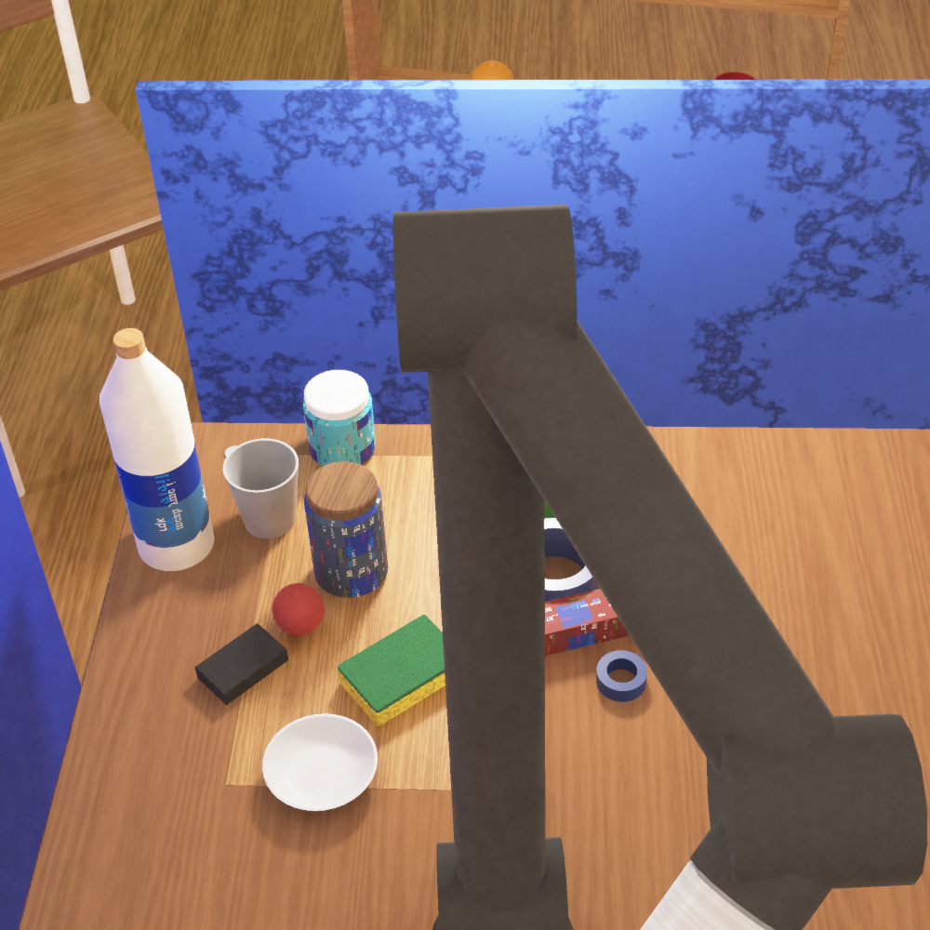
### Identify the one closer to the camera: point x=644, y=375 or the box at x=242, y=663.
the box at x=242, y=663

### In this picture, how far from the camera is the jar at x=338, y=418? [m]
1.85 m

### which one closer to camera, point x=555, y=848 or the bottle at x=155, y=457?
point x=555, y=848

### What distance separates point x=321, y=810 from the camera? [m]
1.56 m

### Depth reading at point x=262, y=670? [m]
1.69 m

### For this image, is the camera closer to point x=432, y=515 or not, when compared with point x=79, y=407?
yes

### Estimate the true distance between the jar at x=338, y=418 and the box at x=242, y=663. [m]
0.32 m

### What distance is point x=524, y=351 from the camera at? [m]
0.96 m

